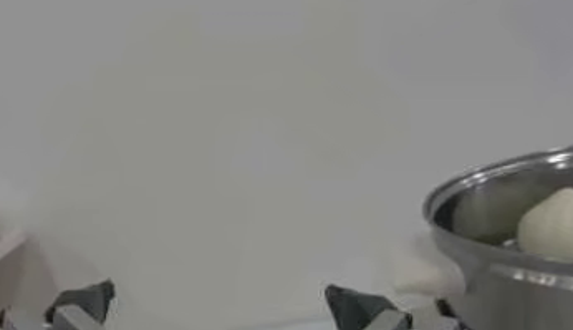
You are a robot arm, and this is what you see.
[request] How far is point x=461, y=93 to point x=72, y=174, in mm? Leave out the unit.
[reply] 520
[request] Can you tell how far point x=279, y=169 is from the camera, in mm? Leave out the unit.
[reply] 730
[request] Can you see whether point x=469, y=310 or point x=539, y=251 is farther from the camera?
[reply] point x=539, y=251
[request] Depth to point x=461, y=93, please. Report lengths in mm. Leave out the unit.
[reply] 725
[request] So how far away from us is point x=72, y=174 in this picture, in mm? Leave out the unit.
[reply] 719
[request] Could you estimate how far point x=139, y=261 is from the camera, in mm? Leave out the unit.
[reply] 738
